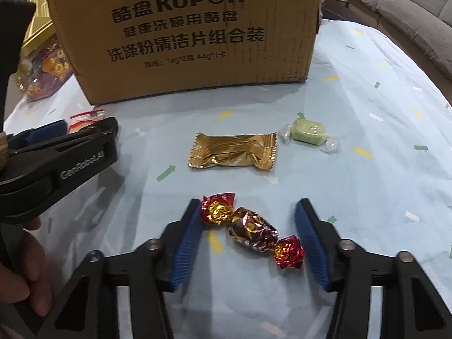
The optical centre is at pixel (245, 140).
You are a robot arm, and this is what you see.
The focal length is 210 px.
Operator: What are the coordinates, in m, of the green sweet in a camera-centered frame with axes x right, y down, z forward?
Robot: (0.040, -0.011, 0.152)
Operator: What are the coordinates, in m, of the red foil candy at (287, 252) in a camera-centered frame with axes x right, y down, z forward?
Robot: (0.019, 0.053, 0.096)
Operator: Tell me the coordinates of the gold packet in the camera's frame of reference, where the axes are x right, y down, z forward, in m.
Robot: (-0.003, 0.002, 0.143)
